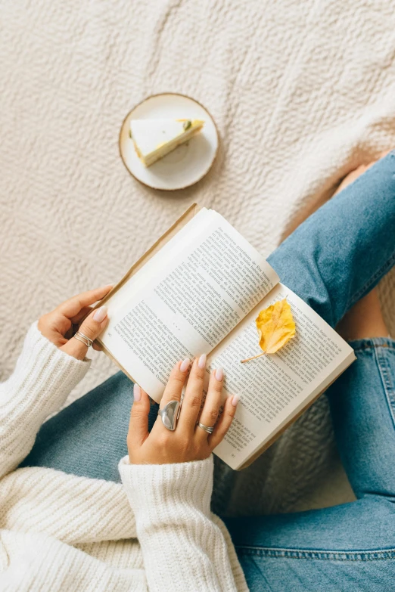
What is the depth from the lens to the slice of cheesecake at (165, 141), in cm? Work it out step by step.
Edges: (130, 125), (203, 125)
Real size across the line of sight ≈ 11.9 cm
Apparent size = 203 - 130 = 73 px
Focal length ≈ 480 px
Depth = focal length · real size / apparent size = 480 · 11.9 / 73 = 78.2 cm
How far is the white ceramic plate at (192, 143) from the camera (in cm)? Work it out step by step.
Edges: (118, 142), (218, 142)
Real size across the line of sight ≈ 17.1 cm
Apparent size = 218 - 118 = 100 px
Depth = focal length · real size / apparent size = 480 · 17.1 / 100 = 82.1 cm
